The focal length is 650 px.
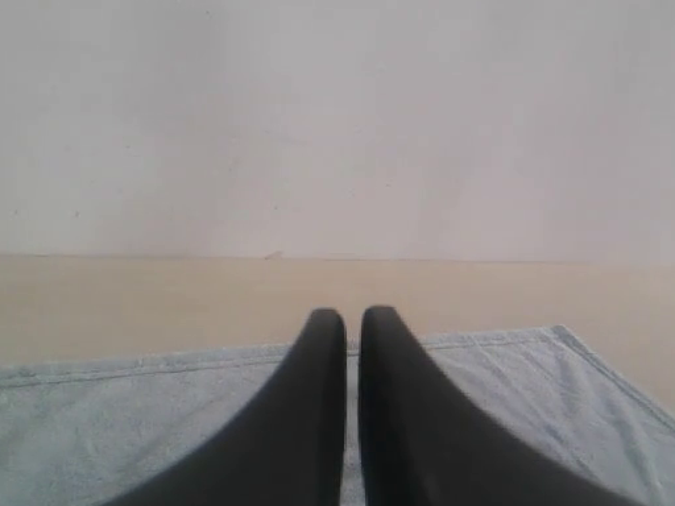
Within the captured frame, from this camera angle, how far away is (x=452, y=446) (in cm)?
7.2

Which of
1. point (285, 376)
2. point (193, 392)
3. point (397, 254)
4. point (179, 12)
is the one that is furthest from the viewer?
point (397, 254)

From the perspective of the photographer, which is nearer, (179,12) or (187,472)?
(187,472)

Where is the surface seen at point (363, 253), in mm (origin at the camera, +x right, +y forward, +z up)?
(32, 801, -1)

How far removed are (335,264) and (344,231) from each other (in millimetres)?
41

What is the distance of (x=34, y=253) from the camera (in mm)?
642

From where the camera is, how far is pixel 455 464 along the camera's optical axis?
6.8 centimetres

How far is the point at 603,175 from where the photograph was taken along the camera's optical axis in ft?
2.88

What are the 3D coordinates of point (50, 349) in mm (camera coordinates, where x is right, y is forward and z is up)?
(-224, 523, -75)

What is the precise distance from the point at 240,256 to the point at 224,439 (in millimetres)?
668

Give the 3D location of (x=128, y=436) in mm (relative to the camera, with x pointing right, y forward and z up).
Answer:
(-143, 460, -125)

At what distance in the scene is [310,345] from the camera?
0.10 metres

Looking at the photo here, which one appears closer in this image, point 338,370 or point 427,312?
point 338,370

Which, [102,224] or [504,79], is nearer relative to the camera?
[102,224]

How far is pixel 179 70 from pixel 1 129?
0.533 feet

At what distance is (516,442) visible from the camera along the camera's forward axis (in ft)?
0.24

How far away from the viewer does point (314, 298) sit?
2.264 ft

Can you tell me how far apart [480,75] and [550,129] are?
0.443 feet

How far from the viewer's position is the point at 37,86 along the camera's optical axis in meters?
0.57

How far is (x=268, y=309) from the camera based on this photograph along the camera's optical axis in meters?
0.65

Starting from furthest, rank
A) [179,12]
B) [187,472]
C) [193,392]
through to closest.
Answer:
[179,12]
[193,392]
[187,472]

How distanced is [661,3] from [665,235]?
0.37 metres

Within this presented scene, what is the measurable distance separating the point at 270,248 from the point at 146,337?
0.21 meters
